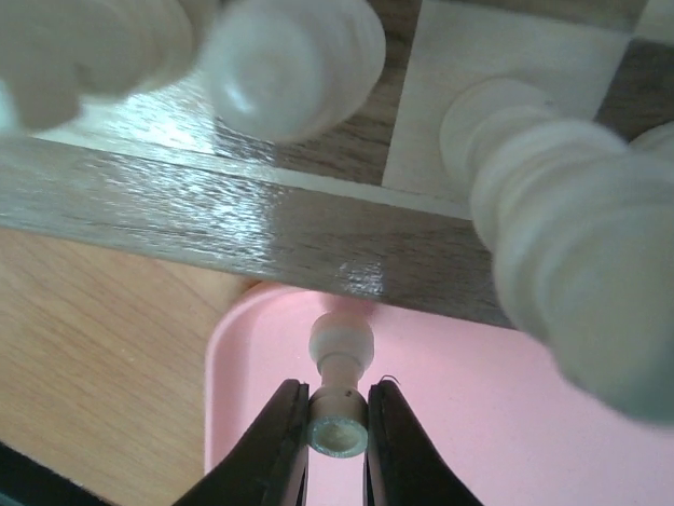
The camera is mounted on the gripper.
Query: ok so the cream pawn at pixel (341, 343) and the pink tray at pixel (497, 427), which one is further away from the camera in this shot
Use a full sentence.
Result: In this photo, of the cream pawn at pixel (341, 343) and the pink tray at pixel (497, 427), the more distant one is the pink tray.
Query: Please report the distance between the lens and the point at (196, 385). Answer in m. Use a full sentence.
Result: From the lens, the point at (196, 385) is about 0.141 m away.
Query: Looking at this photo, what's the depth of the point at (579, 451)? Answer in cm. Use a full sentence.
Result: The z-distance from the camera to the point at (579, 451) is 13.3 cm.
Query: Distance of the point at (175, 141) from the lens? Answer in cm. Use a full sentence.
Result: The point at (175, 141) sits 7.6 cm from the camera.
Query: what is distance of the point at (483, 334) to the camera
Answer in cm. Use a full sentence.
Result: The point at (483, 334) sits 11.5 cm from the camera.
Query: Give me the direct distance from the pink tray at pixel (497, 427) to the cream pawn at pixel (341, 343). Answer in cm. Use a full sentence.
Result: Between the pink tray at pixel (497, 427) and the cream pawn at pixel (341, 343), the distance is 6.7 cm.
